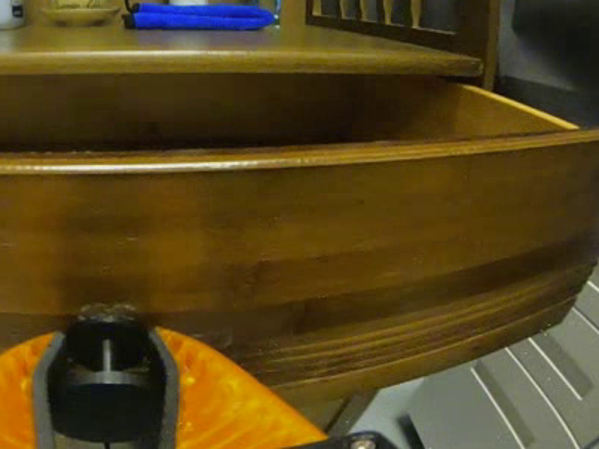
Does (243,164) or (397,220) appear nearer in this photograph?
(243,164)

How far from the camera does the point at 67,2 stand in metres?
0.393

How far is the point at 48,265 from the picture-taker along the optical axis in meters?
0.130

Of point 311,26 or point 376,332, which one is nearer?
point 376,332

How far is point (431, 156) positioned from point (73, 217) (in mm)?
116

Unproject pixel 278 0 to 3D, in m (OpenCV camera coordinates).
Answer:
(-0.008, -0.281, 0.497)

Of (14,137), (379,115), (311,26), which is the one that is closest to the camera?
(14,137)

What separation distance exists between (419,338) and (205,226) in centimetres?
12.4

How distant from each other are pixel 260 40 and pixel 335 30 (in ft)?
0.670

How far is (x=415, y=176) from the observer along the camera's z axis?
0.162m

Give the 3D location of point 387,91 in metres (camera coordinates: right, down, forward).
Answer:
(0.083, -0.126, 0.415)

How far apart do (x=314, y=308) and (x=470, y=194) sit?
2.89 inches

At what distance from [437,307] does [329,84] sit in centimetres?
29.9

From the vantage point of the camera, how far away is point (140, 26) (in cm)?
38.9

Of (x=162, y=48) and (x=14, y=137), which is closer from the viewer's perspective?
(x=162, y=48)

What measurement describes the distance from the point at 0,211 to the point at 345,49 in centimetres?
27.8

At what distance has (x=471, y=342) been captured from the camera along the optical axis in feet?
0.755

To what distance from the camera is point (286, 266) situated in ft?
0.526

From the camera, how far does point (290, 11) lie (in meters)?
0.599

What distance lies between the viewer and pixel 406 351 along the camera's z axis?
0.211 m

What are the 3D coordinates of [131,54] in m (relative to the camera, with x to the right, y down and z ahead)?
(-0.092, -0.111, 0.248)

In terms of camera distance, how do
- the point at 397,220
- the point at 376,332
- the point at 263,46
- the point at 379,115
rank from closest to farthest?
the point at 397,220 → the point at 376,332 → the point at 263,46 → the point at 379,115

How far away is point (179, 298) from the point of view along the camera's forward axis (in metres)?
0.152
